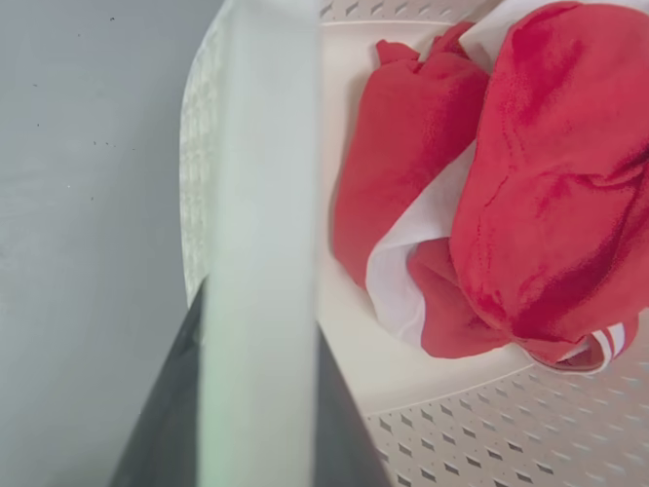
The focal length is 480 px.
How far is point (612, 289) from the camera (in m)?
0.211
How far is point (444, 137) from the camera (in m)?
0.230
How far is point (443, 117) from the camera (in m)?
0.228
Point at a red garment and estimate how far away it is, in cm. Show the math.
Pixel: (627, 128)
Endpoints: (535, 356), (572, 2)
Span in pixels = √((572 - 535)² + (356 - 2)²) = 356 px
Real span ≈ 16.1 cm
Distance = focal length · real span / span in pixels = 480 · 16.1 / 356 = 21.7 cm
